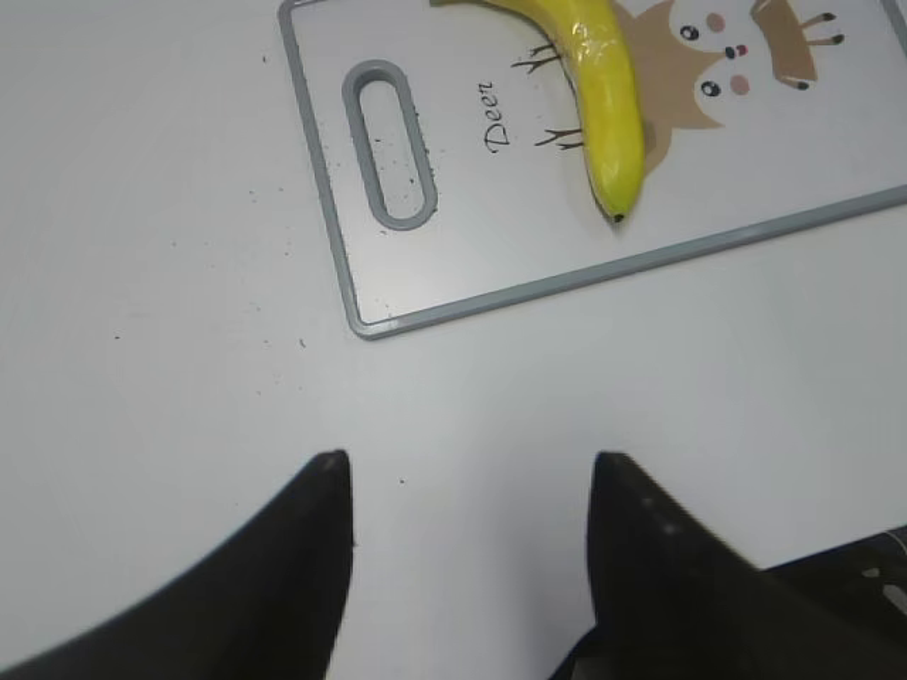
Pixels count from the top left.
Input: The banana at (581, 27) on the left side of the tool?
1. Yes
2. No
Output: 2
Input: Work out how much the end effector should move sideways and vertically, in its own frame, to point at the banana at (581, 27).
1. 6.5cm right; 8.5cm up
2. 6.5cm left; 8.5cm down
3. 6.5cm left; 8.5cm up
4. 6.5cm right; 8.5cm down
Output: 1
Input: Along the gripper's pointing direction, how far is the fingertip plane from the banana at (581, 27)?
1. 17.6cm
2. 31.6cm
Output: 2
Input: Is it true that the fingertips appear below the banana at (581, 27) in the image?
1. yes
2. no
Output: 1
